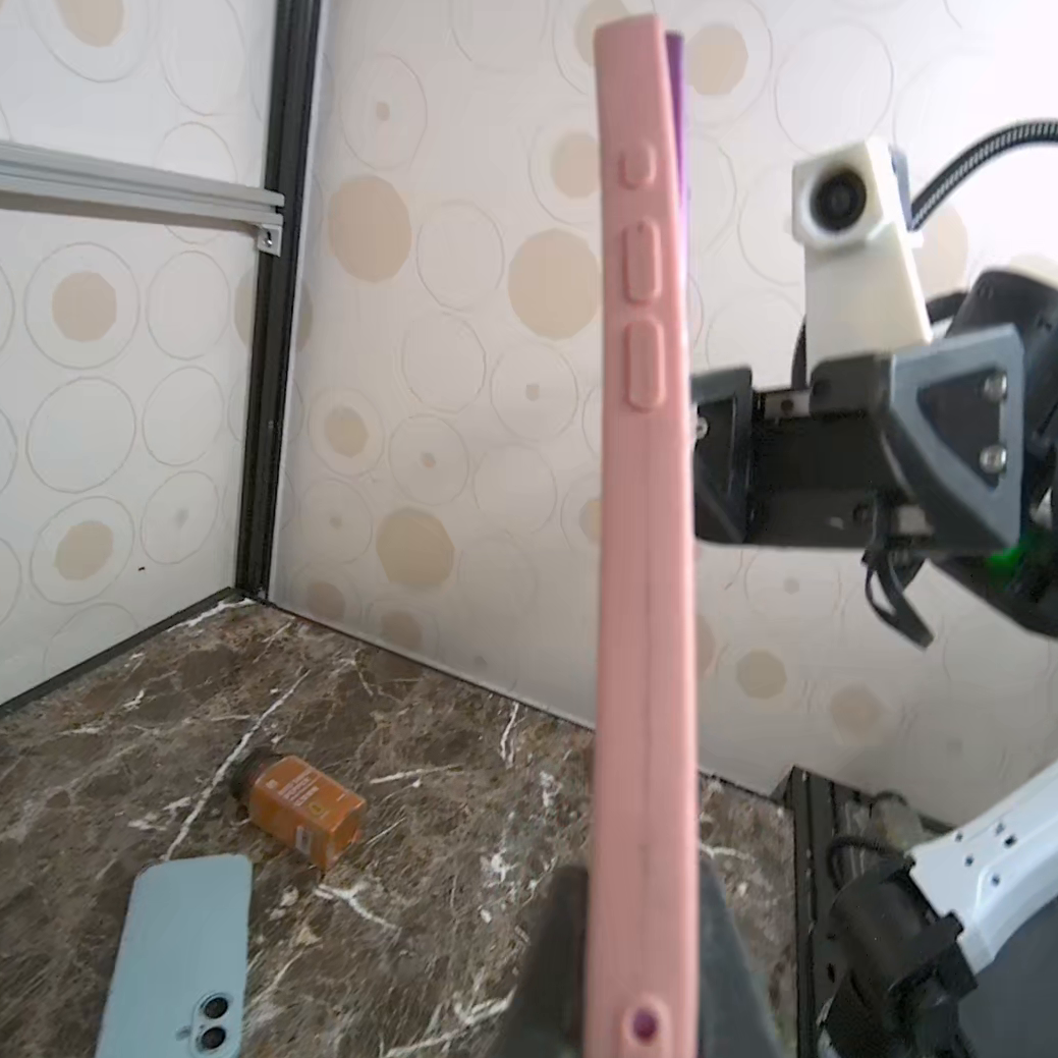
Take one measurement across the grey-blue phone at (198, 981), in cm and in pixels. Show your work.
True span ≈ 7.9 cm
Edges: (113, 973), (244, 986)
Span in pixels = √((244 − 113)² + (986 − 973)²) = 132 px
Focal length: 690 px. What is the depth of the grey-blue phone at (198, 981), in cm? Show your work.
Distance = focal length × true span / span in pixels = 690 × 7.9 / 132 = 41.3 cm
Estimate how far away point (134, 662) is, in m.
0.688
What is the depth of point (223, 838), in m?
0.543
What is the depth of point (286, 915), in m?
0.500
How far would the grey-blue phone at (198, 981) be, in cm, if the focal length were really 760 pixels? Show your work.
Distance = focal length × true span / span in pixels = 760 × 7.9 / 132 = 45.5 cm
